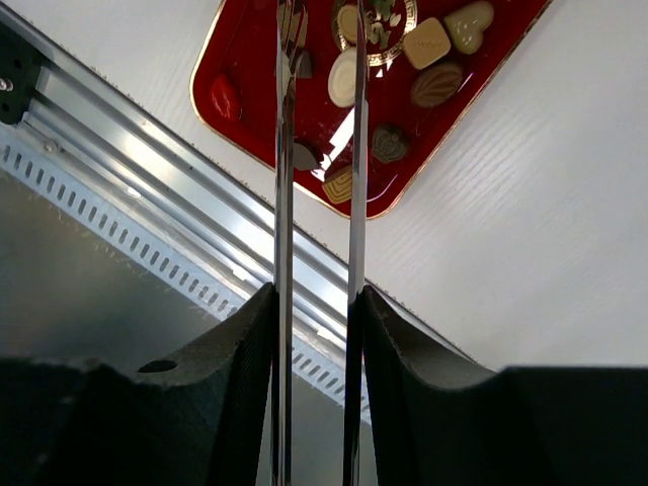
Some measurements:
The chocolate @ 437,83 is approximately 22 mm in width.
